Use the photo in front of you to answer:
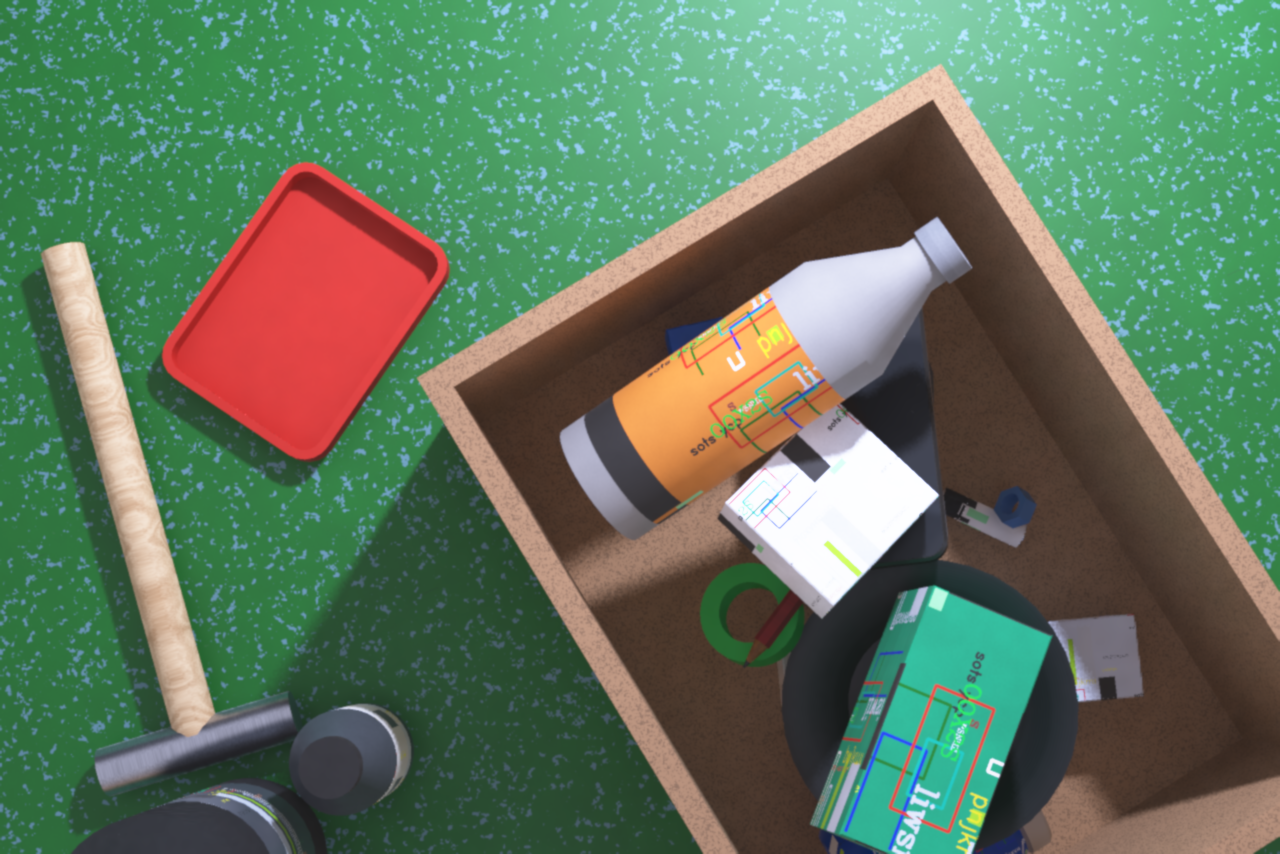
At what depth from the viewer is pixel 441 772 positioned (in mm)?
1094

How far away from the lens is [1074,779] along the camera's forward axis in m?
1.09

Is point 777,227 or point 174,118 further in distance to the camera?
point 174,118

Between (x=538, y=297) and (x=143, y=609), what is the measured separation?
28.1cm

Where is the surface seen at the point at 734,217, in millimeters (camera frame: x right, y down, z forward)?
(46, -102, 956)

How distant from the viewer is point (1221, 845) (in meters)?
0.93

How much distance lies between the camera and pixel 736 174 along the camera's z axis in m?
1.13

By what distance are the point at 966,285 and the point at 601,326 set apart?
216mm

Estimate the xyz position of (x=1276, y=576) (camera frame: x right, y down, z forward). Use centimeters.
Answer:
(36.1, 8.5, 110.9)

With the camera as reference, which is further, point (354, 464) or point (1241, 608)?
point (354, 464)

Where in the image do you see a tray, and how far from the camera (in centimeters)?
(306,312), 111.8 centimeters

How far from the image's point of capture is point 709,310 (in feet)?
3.67

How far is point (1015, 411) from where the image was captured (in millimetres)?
1115

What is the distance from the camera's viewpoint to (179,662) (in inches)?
42.32

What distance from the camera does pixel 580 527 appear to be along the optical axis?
1.11 meters

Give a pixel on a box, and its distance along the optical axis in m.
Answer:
(826,507), 0.958 m

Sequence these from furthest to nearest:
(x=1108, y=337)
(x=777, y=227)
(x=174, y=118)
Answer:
(x=174, y=118), (x=777, y=227), (x=1108, y=337)

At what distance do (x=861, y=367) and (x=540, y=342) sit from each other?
160mm

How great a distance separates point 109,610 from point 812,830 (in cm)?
41.3
